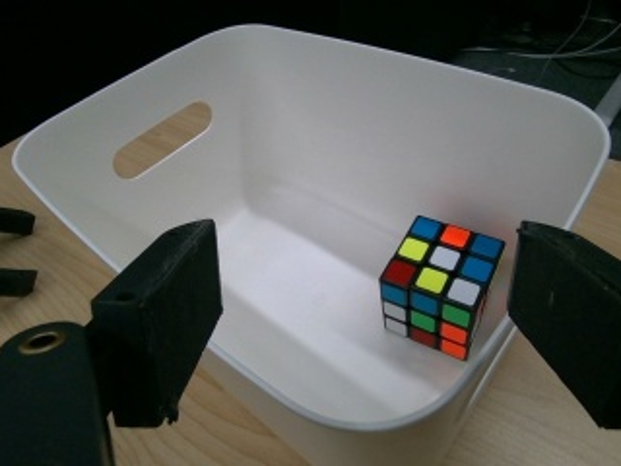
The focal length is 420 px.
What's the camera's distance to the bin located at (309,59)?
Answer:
approximately 28.3 cm
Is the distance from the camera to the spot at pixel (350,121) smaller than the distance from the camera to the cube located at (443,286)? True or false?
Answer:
false
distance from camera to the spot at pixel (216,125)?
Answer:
approximately 32.9 cm
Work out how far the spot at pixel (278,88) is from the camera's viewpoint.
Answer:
approximately 31.9 cm
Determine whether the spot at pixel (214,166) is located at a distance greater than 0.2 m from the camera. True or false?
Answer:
true
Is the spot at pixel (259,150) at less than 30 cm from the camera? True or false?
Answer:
false
